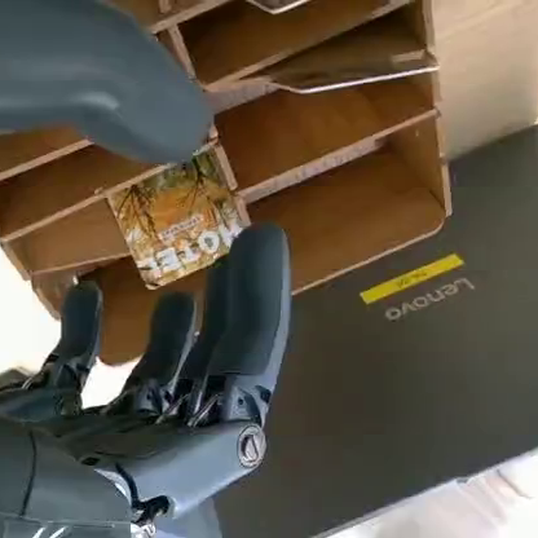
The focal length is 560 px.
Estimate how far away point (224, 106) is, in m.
0.280
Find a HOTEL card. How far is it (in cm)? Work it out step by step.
Pixel: (181, 233)
Edges: (127, 246), (234, 195)
Size in pixels = sqrt((234 - 127)^2 + (246 - 195)^2) = 119 px
True size ≈ 5.7 cm
Depth = focal length * true size / size in pixels = 560 * 5.7 / 119 = 26.8 cm
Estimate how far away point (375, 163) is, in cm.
31.3
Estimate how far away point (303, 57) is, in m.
0.235
